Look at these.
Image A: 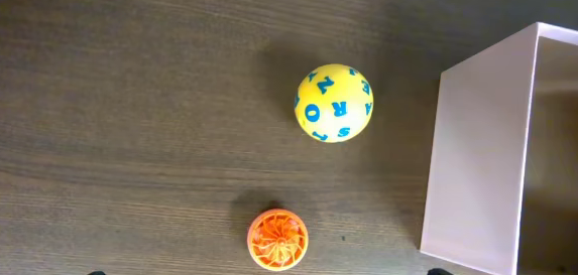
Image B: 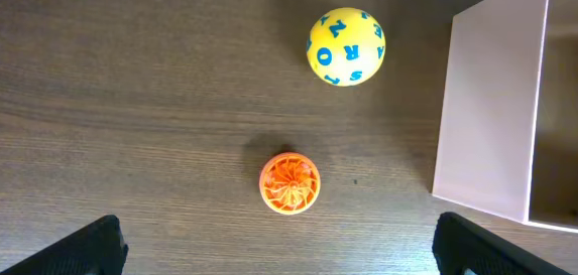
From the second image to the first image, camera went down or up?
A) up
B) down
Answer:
A)
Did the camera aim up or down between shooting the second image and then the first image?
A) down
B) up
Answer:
B)
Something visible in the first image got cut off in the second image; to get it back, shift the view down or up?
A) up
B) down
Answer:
A)
